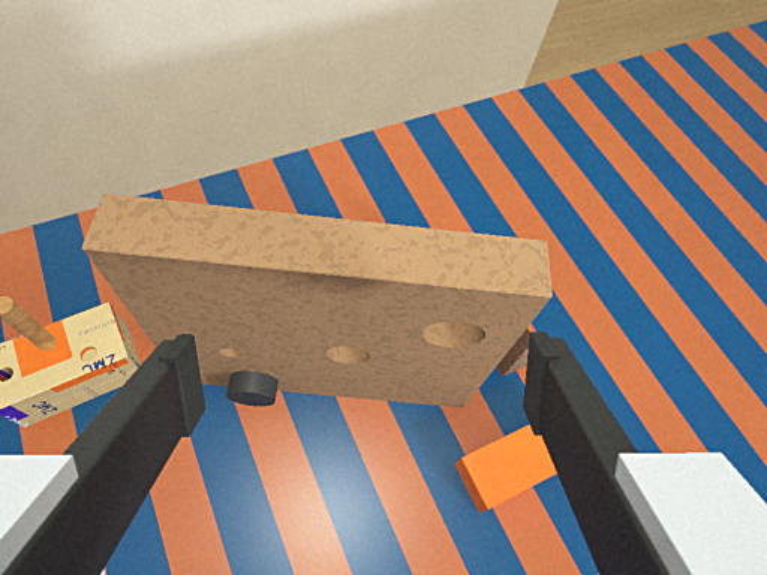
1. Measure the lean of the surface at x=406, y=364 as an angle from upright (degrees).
0
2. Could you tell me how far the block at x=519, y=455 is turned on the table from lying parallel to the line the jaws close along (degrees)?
25
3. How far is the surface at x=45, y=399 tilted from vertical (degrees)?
1
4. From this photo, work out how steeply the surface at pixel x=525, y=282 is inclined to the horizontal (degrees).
0
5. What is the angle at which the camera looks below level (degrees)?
61
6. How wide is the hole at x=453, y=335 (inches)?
1.1
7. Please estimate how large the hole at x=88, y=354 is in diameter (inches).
0.4
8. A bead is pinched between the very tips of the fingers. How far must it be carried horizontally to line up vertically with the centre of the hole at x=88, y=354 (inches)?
6.1
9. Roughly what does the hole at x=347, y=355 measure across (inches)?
0.9
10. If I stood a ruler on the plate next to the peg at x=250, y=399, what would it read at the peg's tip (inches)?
0.5
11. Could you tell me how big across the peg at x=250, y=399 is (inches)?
1.1
